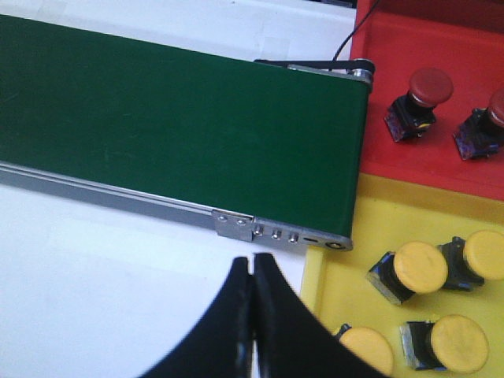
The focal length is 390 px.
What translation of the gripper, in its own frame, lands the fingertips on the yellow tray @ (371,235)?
11.1 centimeters to the right; 10.8 centimeters down; 22.9 centimeters forward
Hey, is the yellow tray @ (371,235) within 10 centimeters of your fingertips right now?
No
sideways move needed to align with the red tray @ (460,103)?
22.4 centimeters to the right
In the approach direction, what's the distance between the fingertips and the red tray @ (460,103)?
Approximately 33.2 centimeters
